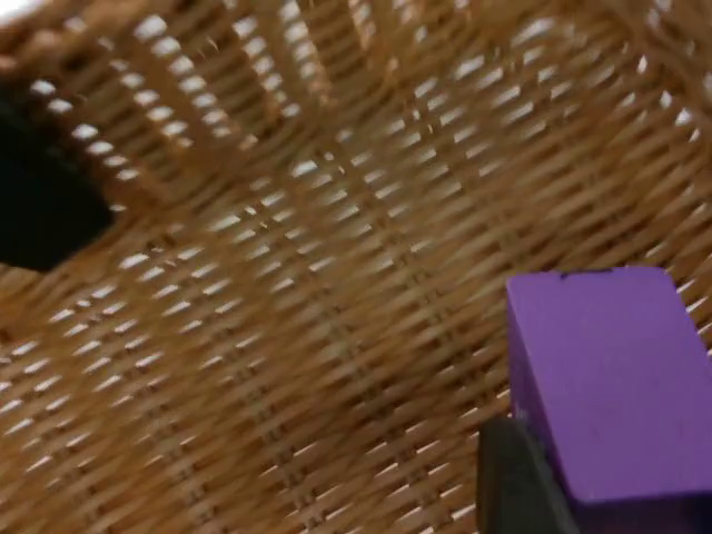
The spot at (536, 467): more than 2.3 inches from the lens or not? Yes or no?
Yes
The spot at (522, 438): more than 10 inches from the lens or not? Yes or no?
No
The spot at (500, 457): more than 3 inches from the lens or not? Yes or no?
Yes
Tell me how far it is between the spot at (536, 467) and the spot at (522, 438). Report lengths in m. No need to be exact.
I get 0.01 meters.
